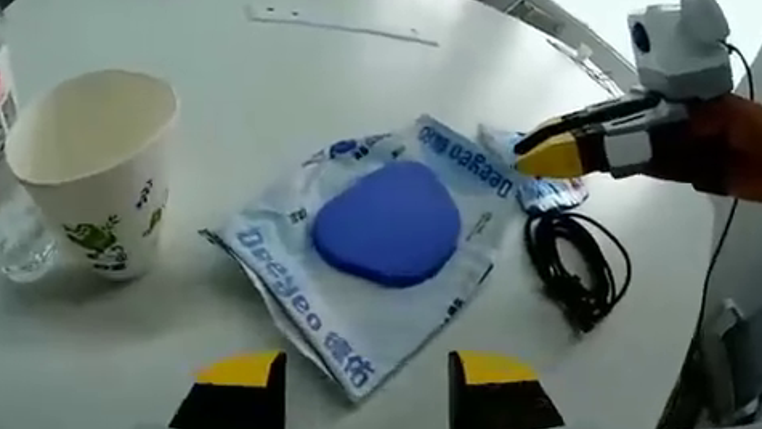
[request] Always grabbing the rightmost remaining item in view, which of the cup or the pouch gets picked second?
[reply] The cup.
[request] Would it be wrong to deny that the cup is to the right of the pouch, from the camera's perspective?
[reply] No.
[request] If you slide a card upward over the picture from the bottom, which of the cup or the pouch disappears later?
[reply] The cup.
